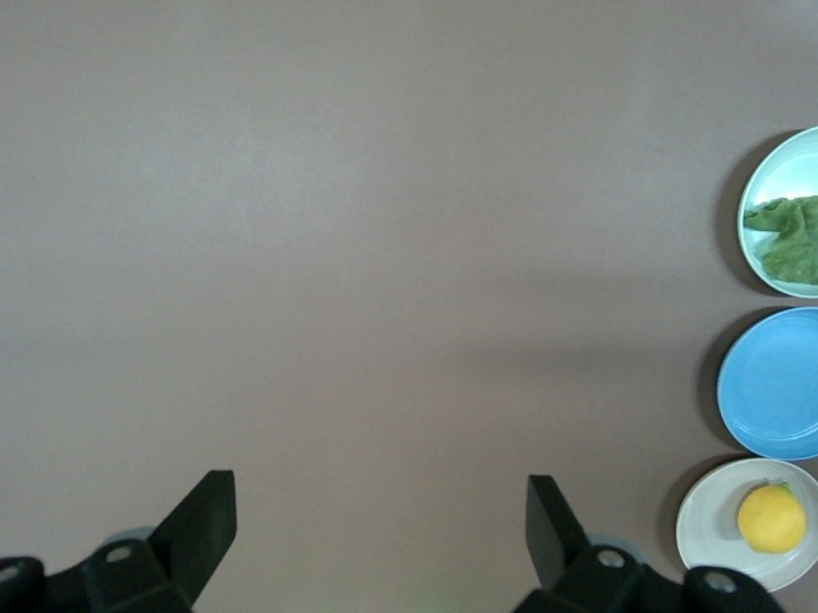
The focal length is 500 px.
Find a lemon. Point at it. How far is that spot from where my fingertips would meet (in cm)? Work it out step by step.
Where the fingertips would meet: at (381, 499), depth ≈ 16.4 cm
Lemon: at (771, 511), depth ≈ 61.4 cm
Forward = object depth − fingertip depth = 61.4 − 16.4 = 45.0 cm
Right of the fingertips ≈ 45.9 cm
Down from the fingertips ≈ 18.8 cm
Distance = √(forward² + right² + down²) = √(45.0² + 45.9² + 18.8²) = 67.0 cm
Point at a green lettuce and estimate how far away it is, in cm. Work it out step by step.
Pixel: (790, 258)
Edges: (780, 198), (780, 280)
Size in pixels = 280 − 198 = 82 px
Actual size ≈ 9.7 cm
Distance from the camera = focal length × actual size / size in pixels = 500 × 9.7 / 82 = 59.1 cm
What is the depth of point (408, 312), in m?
0.61
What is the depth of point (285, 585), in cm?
68.1
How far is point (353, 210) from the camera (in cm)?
59.4
